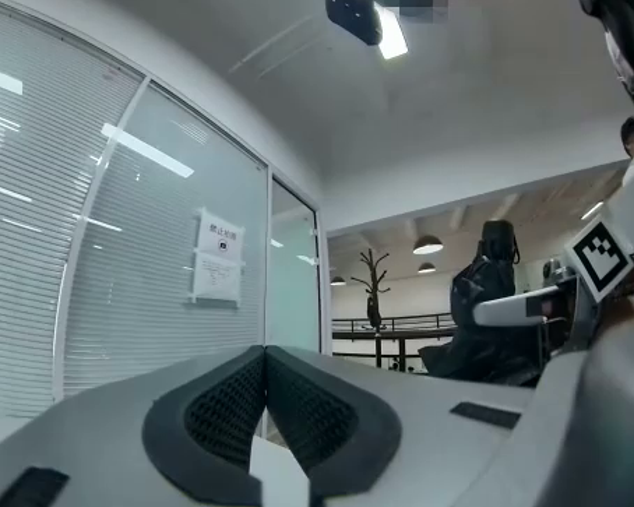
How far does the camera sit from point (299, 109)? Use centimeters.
219.0 cm
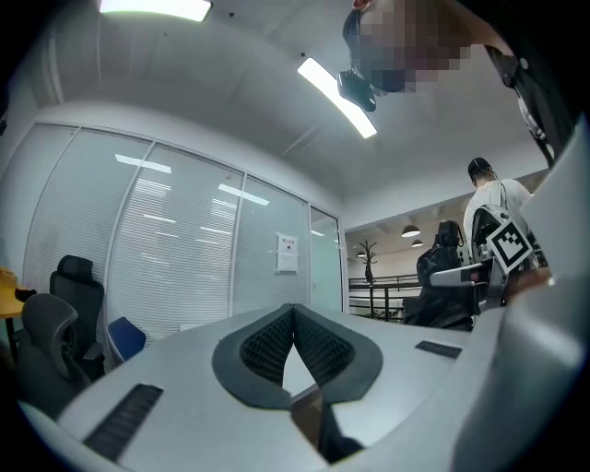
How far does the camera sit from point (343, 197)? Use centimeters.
291.3 cm
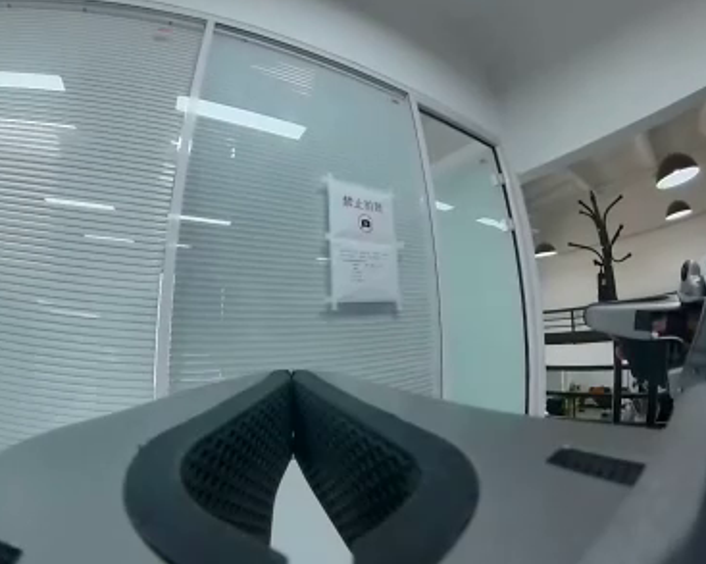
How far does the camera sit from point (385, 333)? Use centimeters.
111.5 cm
